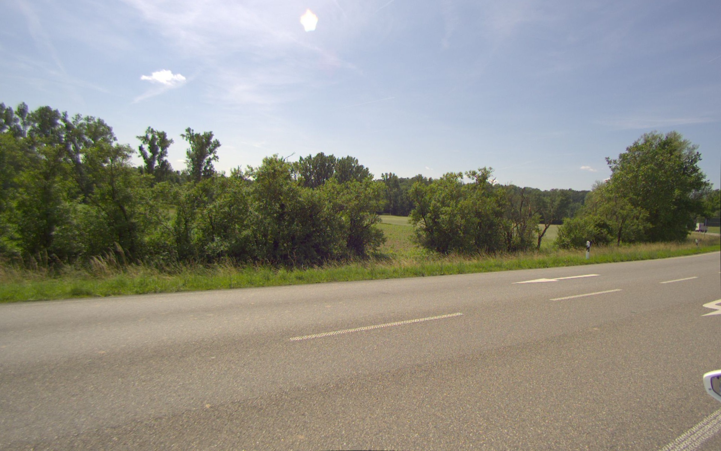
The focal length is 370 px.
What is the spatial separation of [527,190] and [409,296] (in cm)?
2287

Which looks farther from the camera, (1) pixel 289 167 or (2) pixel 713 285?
(1) pixel 289 167

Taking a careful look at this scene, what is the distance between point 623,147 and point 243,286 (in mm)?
56349

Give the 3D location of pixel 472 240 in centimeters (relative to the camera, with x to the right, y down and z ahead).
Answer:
(761, 80, 2563)

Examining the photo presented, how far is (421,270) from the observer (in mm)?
11849

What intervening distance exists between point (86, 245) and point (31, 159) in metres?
3.38

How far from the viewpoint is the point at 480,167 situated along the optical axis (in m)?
25.5

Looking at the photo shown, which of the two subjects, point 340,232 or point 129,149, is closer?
point 129,149

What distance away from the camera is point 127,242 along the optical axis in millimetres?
14206

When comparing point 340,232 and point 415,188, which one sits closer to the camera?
point 340,232

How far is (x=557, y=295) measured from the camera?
8210 millimetres

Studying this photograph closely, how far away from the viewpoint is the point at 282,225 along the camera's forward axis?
1665 cm

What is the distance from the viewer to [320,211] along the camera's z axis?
57.2 ft

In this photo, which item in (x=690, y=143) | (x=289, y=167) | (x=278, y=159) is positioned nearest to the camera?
(x=289, y=167)

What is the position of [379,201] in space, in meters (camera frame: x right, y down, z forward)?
(0.98, -1.54, 22.04)

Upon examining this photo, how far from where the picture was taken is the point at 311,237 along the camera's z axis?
16.9m

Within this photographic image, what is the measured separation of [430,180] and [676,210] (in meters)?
42.8

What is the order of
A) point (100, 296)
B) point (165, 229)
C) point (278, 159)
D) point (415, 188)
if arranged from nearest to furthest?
point (100, 296) < point (165, 229) < point (278, 159) < point (415, 188)

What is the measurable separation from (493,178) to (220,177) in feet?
66.7

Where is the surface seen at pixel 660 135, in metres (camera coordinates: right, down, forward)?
(39.16, -11.71, 48.71)

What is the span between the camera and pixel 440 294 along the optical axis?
8017 millimetres

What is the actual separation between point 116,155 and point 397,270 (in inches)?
439

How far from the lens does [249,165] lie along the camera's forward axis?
15.7 meters
